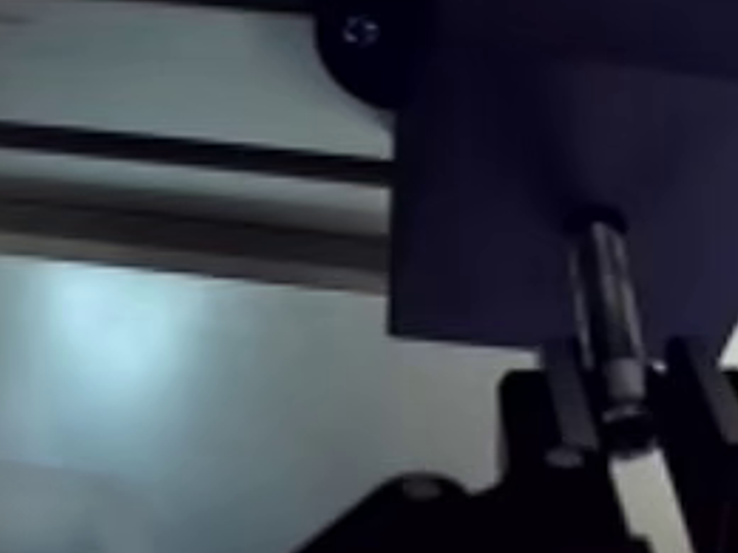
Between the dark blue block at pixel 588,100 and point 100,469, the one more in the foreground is the dark blue block at pixel 588,100.
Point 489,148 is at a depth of 197 millimetres.
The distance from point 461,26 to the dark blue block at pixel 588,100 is 26 millimetres.
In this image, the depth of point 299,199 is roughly 297 millimetres.
